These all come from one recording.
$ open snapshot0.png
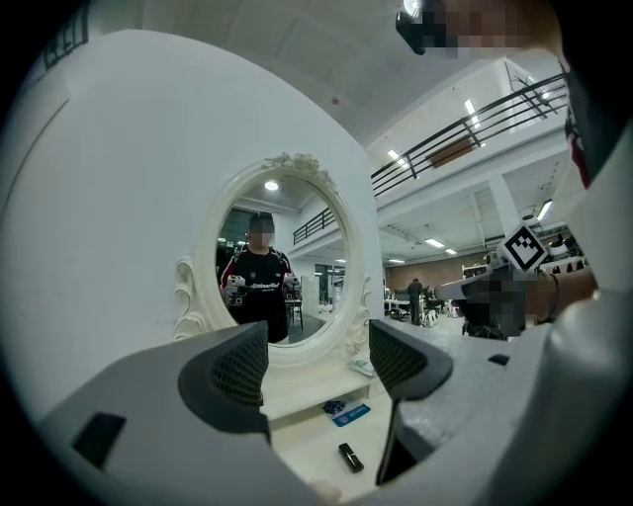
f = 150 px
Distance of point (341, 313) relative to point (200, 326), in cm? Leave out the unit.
42.3
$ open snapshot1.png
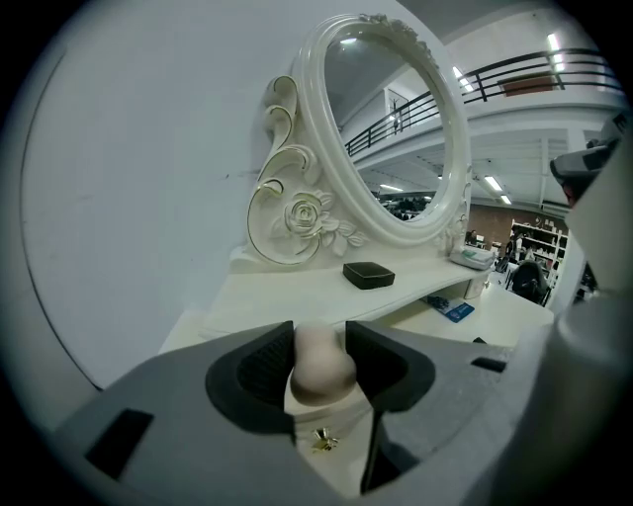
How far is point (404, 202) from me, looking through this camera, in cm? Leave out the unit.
343.3
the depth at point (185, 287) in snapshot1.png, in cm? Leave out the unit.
21.7
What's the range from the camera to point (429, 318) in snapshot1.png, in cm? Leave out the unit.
25.9
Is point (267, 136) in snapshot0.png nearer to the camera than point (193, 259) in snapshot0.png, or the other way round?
point (193, 259) in snapshot0.png
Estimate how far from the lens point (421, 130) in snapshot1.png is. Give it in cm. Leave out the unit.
196.8
